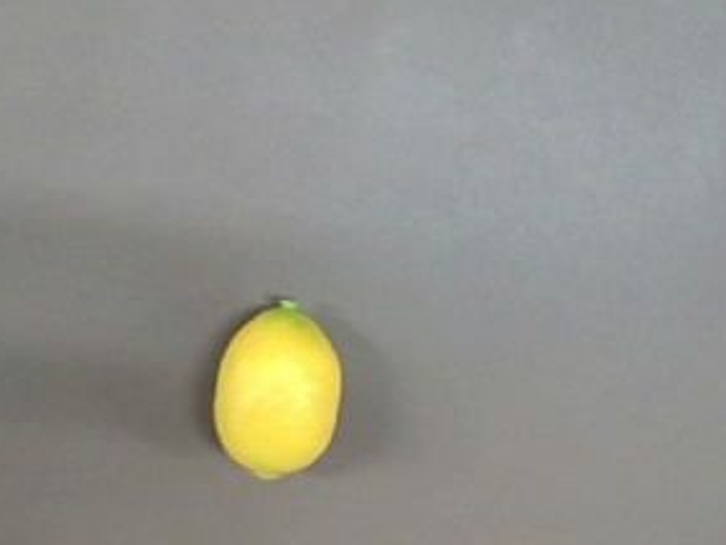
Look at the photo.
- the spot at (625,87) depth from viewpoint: 20.5 inches
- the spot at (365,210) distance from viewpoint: 20.6 inches
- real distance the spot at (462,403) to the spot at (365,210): 4.6 inches
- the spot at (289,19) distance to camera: 20.1 inches
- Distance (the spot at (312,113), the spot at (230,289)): 4.0 inches
